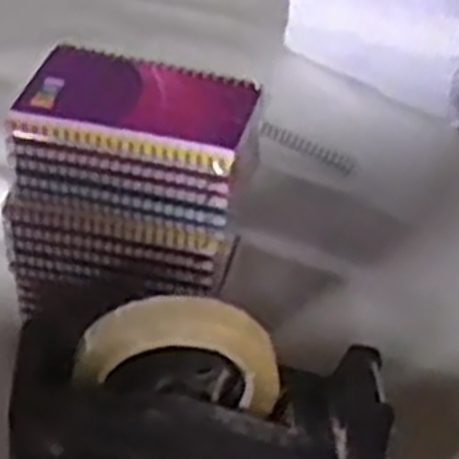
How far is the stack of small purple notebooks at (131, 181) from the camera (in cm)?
62.5
